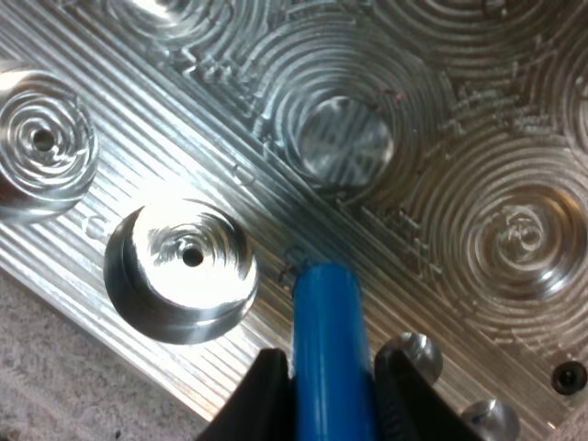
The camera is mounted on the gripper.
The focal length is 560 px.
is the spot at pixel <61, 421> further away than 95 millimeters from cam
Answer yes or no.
Yes.
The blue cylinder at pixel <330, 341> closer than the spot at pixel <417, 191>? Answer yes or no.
Yes.
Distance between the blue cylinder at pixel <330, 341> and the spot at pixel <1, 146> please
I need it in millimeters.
Around 99 millimeters.
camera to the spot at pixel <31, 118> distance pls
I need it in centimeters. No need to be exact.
Around 14 centimeters.
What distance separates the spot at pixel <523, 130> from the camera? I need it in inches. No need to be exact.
Around 6 inches.
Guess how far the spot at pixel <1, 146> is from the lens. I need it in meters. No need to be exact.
Around 0.14 meters.
